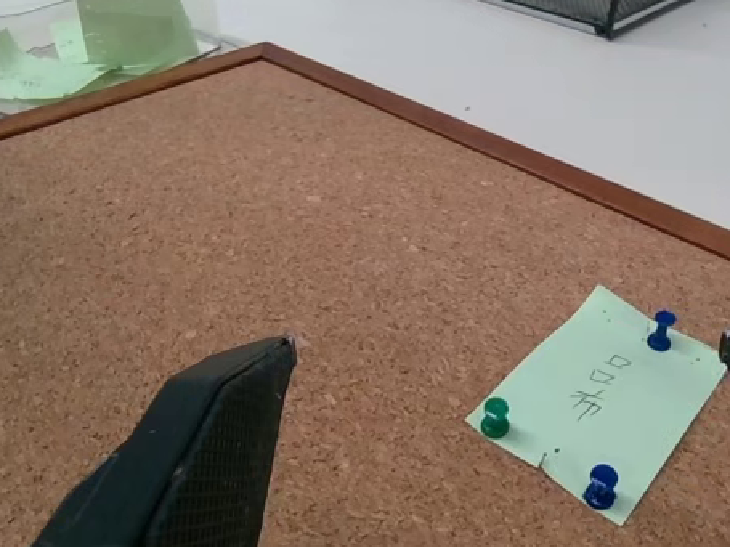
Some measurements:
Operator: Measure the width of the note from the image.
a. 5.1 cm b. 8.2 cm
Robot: a
